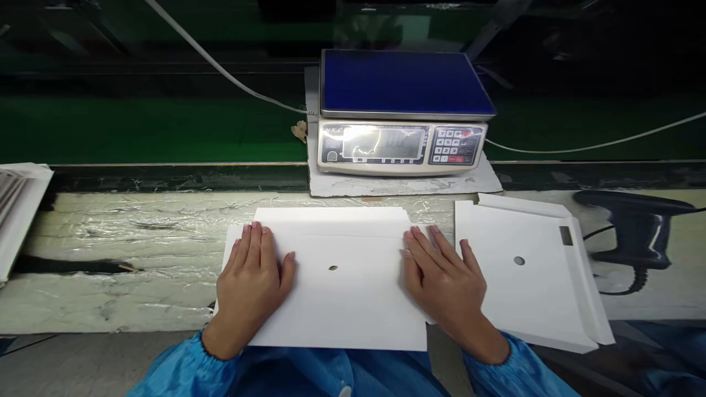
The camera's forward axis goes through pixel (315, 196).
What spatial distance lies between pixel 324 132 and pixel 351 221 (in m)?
0.210

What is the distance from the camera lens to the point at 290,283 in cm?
25.2

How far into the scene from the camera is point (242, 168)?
0.382m

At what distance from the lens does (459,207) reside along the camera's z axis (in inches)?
13.91

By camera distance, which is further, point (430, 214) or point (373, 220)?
point (430, 214)

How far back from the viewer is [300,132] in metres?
0.424

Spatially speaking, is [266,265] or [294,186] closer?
[266,265]

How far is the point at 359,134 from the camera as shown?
0.301 metres

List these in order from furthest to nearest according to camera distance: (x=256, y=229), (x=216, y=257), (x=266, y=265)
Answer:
(x=216, y=257), (x=256, y=229), (x=266, y=265)

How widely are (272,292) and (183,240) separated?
22.8cm

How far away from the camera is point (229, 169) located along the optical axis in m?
0.381

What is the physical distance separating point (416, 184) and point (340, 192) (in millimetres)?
160

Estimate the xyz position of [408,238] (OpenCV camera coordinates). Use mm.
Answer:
(154, 92, 285)

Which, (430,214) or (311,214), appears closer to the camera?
(311,214)

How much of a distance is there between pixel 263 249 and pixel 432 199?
0.351 meters

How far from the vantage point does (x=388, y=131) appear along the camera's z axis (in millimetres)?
300

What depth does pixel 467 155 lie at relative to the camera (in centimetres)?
31.3

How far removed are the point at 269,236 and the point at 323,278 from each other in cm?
12.4

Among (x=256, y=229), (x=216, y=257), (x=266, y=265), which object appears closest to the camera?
(x=266, y=265)

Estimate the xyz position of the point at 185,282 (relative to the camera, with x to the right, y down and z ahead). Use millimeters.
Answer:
(-232, 202, 306)

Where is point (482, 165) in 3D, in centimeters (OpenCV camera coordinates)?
(37.0, -9.1, 38.1)

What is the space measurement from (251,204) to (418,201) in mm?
344

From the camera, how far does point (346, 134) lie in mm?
301
